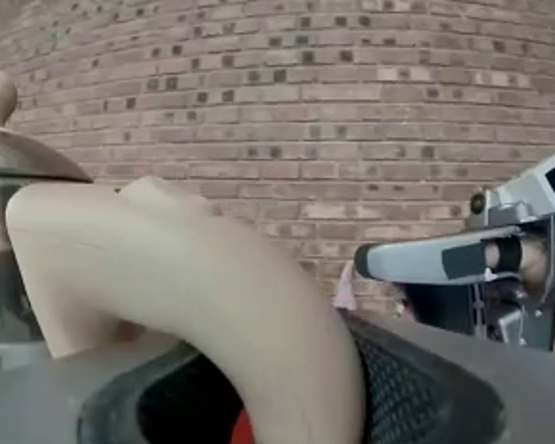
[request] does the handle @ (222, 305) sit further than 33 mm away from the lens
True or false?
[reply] True.
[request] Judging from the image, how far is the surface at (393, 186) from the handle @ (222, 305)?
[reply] 823 mm.
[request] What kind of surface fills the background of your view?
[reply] The background is a brick surface with scattered dark patches.
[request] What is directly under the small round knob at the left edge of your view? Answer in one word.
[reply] Lid
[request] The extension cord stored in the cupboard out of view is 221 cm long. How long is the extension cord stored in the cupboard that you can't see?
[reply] The extension cord is 221 cm long.
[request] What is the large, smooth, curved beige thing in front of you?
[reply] A curved handle
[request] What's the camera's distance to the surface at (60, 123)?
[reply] 942 mm.
